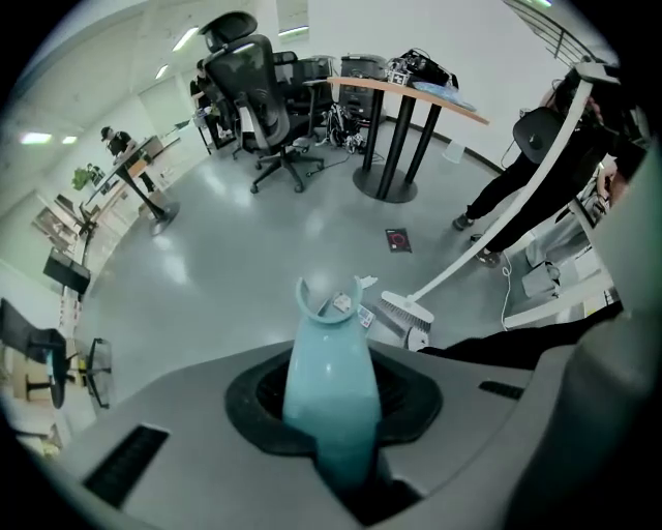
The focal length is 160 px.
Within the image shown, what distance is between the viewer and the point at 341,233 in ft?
3.330

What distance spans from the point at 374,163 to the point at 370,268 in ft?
4.026

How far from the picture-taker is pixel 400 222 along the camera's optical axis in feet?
3.489

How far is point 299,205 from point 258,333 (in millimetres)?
921

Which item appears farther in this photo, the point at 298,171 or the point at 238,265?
the point at 298,171

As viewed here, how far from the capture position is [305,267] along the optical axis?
0.906 metres

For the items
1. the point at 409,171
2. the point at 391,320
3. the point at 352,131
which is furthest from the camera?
the point at 352,131

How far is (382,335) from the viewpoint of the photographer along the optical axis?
0.729 m

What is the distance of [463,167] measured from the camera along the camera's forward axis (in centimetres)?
156.7

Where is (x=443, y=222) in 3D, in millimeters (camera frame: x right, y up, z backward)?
(900, 337, -1075)

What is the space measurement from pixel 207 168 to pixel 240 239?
1590 millimetres

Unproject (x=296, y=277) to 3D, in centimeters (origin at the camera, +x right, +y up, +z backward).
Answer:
(-19.7, -8.0, -87.7)

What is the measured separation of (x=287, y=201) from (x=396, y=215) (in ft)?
2.802

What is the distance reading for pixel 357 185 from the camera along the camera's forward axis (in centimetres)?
124.1

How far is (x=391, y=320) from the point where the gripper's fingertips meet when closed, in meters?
0.762

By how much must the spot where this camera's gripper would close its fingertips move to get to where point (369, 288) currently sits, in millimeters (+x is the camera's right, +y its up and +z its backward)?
(207, -81, -735)

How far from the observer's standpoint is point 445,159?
1601 mm

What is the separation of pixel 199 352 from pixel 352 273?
3.334 ft

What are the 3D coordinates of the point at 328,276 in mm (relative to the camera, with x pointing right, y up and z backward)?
(-14, -73, -879)

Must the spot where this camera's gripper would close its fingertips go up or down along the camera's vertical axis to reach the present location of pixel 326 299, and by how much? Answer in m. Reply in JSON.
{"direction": "down", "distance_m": 0.137}

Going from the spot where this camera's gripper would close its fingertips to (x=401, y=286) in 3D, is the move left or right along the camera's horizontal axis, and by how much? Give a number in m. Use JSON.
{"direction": "right", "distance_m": 0.398}

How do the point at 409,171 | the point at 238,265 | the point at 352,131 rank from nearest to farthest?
the point at 238,265 → the point at 409,171 → the point at 352,131

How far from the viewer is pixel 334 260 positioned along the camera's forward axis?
3.037 feet

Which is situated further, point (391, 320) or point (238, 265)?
point (238, 265)

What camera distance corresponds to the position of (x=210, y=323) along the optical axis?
751 mm

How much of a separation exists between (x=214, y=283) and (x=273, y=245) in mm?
457

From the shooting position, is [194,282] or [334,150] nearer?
[194,282]
